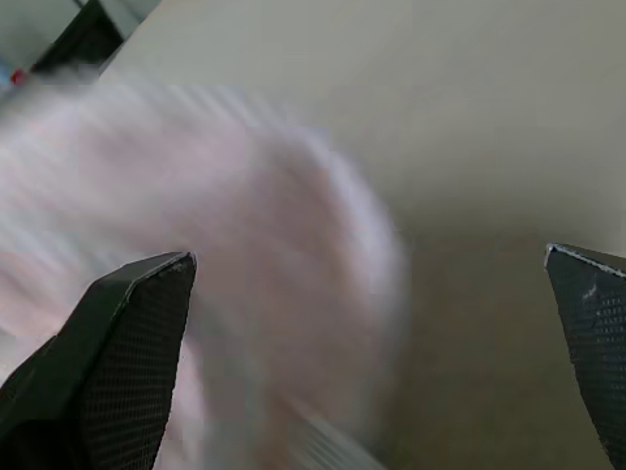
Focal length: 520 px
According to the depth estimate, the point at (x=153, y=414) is 3in from the camera.
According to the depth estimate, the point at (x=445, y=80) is 9in from the camera.
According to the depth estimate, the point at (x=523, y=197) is 6in from the camera.
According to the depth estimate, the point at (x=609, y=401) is 3in from the camera.
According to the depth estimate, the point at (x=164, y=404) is 3in from the camera.
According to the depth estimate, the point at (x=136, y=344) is 3in from the camera.
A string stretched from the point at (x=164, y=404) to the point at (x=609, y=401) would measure 3in.
